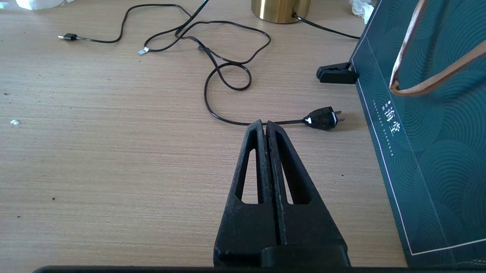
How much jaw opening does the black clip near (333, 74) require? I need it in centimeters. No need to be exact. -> approximately 3cm
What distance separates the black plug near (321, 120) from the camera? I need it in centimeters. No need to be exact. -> approximately 37cm
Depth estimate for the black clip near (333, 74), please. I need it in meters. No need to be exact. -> approximately 0.42m
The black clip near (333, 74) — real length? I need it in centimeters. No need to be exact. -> approximately 7cm
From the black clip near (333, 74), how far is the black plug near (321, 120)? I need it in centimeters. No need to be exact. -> approximately 11cm
